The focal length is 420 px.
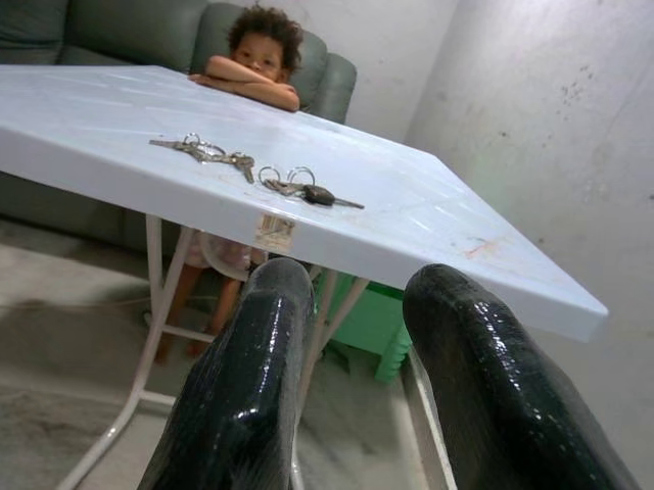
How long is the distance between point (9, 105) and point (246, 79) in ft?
2.031

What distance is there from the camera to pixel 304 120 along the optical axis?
3.076ft

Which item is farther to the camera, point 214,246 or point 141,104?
point 214,246

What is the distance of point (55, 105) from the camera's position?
453 mm

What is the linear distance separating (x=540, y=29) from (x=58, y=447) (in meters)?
1.577

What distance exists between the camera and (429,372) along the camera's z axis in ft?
0.300

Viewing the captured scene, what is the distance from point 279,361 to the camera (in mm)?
63

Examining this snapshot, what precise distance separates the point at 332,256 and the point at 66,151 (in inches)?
9.87

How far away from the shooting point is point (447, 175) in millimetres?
905

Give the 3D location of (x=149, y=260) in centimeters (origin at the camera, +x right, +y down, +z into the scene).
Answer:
(-35.1, 3.6, 79.4)

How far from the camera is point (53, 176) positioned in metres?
0.361

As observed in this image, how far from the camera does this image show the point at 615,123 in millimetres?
837

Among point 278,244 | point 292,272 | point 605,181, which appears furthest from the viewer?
point 605,181

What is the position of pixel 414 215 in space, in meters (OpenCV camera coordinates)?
(0.102, -0.033, 0.531)

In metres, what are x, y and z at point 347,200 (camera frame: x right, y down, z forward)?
(0.016, -0.047, 0.478)

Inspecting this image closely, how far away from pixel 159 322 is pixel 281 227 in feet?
1.913

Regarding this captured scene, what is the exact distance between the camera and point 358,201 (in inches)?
19.86

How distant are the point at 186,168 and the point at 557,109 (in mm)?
954

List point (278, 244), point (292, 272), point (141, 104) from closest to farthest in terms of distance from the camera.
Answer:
point (292, 272), point (278, 244), point (141, 104)

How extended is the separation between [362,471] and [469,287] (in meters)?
1.069

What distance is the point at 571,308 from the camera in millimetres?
433

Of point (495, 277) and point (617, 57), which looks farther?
point (617, 57)
